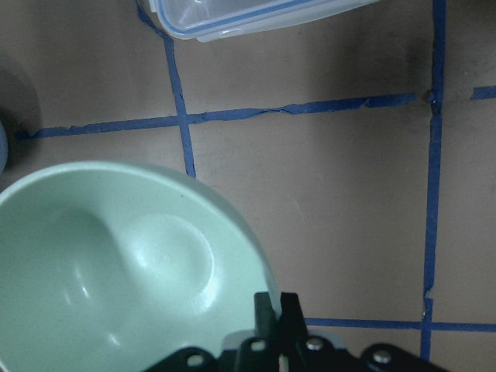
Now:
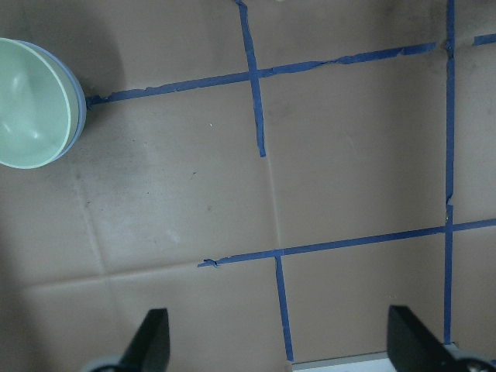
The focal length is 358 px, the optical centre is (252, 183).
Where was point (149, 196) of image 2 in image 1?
hidden
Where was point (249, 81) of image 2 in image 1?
[177, 127]
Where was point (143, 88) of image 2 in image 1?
[68, 127]
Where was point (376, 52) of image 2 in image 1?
[332, 101]
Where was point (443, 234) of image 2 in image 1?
[418, 331]
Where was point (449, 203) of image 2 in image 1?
[428, 296]
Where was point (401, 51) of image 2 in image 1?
[366, 102]
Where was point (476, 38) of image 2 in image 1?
[476, 90]
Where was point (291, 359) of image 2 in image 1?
out of view
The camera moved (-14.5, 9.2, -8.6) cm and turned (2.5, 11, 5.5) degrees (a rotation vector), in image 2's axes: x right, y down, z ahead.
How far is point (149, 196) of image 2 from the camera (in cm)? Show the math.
In image 1: hidden, so can't triangulate
Depth by eye ~ 47.2 cm
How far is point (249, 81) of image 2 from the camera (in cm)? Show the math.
In image 1: (177, 127)
Lens distortion: small
With the camera's turn undone = (177, 127) rotated by (-2.5, -11, -5.5) degrees = (97, 151)
Shift in x = 97 - 249 = -152 px
Pixels from centre = 97 - 252 = -155 px
Depth = (focal length * move right - pixels from centre * move ahead) / shift = (358 * (-14.5) - (-155) * (-8.6)) / (-152) = (-5191 - 1333) / (-152) = -6524 / (-152) = 42.9 cm
